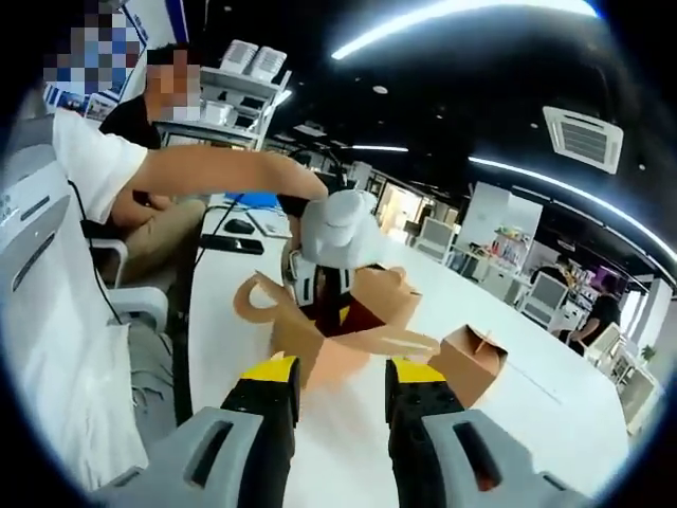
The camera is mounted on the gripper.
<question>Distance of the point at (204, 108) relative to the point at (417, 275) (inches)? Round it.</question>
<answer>About 92 inches.</answer>
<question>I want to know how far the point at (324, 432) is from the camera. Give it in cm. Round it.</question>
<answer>Maybe 17 centimeters.</answer>
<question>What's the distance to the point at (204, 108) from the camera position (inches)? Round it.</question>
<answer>Somewhere near 59 inches.</answer>
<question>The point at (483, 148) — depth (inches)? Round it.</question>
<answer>Looks like 118 inches.</answer>
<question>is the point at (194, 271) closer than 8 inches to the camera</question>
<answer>No</answer>
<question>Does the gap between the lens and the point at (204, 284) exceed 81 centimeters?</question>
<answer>No</answer>
